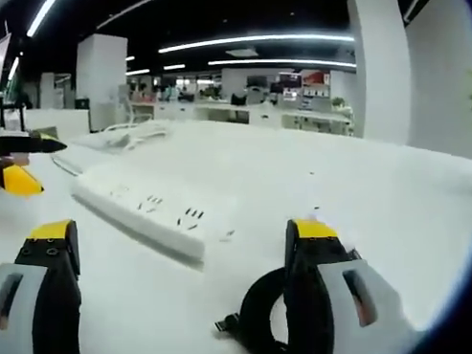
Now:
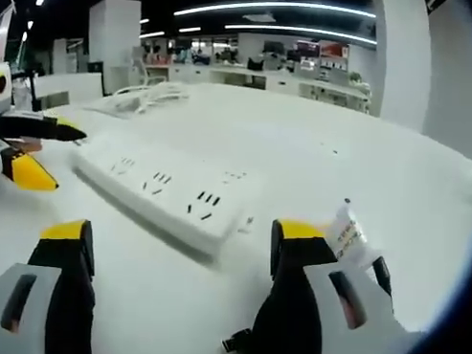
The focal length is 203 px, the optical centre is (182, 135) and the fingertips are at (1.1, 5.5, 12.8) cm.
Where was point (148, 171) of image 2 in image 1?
[142, 195]
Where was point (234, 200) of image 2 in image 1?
[215, 215]
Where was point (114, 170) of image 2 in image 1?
[112, 196]
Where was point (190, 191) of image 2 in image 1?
[178, 208]
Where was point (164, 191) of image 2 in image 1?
[157, 210]
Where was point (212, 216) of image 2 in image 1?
[197, 227]
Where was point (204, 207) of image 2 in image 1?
[191, 220]
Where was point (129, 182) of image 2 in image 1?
[125, 203]
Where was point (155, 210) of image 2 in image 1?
[146, 224]
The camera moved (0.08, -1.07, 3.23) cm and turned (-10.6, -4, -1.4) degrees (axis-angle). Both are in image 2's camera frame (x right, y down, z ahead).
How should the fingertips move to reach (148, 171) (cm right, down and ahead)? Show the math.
Match in image 1: (142, 195)
Lens distortion: too large to triangulate
Depth by eye ≈ 18.1 cm
Right of the camera = (x − centre x) × depth / focal length = (148 − 182) × 18.1 / 203 = -3.0 cm
Down from the camera = (y − centre y) × depth / focal length = (171 − 135) × 18.1 / 203 = 3.2 cm
Offset = (right, down, depth) − fingertips = (-3.0, 3.2, 18.1) − (1.1, 5.5, 12.8) = (-4.1, -2.3, 5.3) cm
If I closed now, would that point be between the fingertips? no
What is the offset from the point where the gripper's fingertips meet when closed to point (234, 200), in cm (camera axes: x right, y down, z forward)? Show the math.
Match in image 1: (215, 215)
Lens distortion: small
With the camera's turn undone = (215, 215) rotated by (10.6, 4, 1.4) degrees = (226, 176)
Parallax in y = 176 − 200 = -24 px
Pixels from centre = 176 − 135 = 41 px
Depth = (focal length × move down − pixels from centre × move ahead) / parallax = (203 × (-1.07) − 41 × 3.23) / (-24) = (-217.21 − 132.43) / (-24) = -349.64 / (-24) = 14.6 cm
Right of the camera ≈ 3.9 cm
Down from the camera ≈ 4.9 cm
Offset = (right, down, depth) − fingertips = (3.9, 4.9, 14.6) − (1.1, 5.5, 12.8) = (2.8, -0.6, 1.8) cm
If I closed now, would that point be between the fingertips? no
